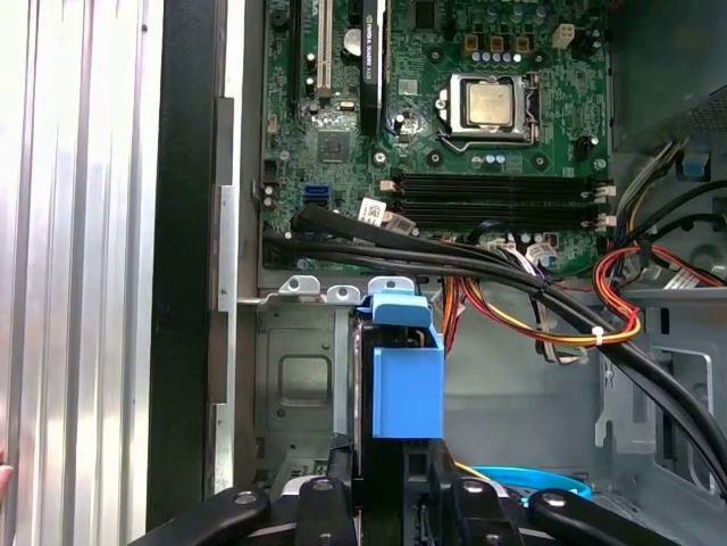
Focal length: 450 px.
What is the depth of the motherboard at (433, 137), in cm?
32.0
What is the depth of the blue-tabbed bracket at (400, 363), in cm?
12.9
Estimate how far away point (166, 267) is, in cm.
15.0
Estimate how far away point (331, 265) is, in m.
0.31
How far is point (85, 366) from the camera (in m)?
0.32
